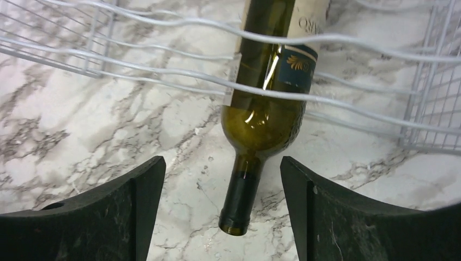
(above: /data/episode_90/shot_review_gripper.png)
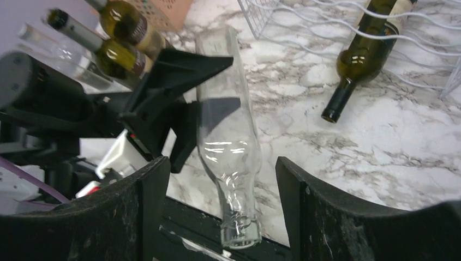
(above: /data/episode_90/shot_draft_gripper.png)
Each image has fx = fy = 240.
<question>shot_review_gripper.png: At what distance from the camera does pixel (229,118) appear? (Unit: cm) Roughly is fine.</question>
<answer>20cm.</answer>
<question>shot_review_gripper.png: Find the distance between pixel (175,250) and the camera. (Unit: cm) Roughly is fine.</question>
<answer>29cm.</answer>
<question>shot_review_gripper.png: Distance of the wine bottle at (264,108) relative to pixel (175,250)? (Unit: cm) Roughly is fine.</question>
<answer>22cm.</answer>
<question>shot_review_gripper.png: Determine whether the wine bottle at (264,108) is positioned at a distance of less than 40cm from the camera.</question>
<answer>Yes.</answer>
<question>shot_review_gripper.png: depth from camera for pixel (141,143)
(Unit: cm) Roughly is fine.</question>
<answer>30cm.</answer>
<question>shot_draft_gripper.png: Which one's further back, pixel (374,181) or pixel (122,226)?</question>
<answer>Pixel (374,181).</answer>
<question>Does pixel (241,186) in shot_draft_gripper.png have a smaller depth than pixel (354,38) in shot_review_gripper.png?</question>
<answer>Yes.</answer>
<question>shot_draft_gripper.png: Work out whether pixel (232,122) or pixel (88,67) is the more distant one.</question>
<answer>Pixel (88,67).</answer>
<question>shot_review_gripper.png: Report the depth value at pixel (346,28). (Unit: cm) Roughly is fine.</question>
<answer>25cm.</answer>
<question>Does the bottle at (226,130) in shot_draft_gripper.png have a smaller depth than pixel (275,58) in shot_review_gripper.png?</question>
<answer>No.</answer>
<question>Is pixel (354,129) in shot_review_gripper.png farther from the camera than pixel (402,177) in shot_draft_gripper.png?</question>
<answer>No.</answer>
